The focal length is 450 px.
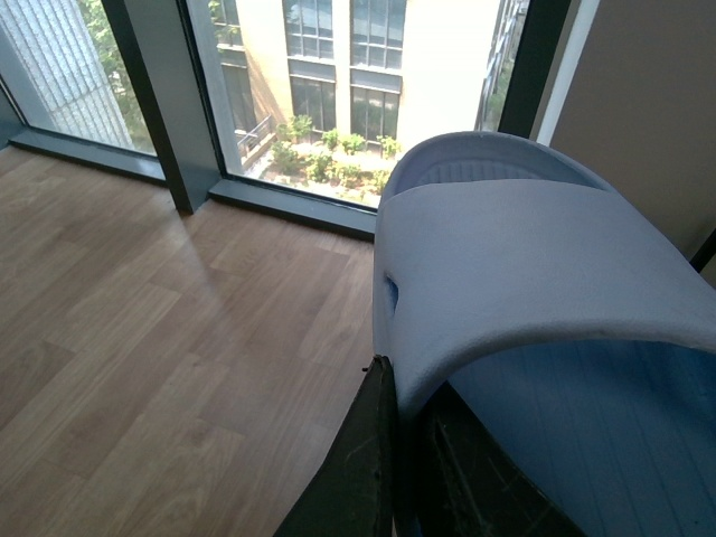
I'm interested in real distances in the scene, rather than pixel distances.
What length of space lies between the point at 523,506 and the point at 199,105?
133.6cm

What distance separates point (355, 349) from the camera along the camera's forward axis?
0.942m

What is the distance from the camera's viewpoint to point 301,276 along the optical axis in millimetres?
1104

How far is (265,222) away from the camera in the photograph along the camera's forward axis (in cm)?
125.6

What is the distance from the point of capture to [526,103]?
73.1cm

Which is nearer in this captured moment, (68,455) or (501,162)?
(501,162)

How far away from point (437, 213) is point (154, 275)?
1.128 metres

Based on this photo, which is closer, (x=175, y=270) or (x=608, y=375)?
(x=608, y=375)

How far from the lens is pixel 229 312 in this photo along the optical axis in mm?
1021

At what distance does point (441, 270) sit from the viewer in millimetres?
98

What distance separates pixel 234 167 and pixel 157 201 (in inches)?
10.07

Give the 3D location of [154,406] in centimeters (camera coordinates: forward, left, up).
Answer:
(85.3, 38.9, -25.4)

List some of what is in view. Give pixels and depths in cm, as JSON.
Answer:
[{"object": "pale blue slide", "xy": [526, 281], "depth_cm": 8.5}]

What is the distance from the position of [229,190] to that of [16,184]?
0.714 m

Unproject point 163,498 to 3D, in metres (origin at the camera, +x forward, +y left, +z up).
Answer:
(0.728, 0.318, -0.368)

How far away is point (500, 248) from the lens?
3.79 inches

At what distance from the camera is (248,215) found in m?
1.277
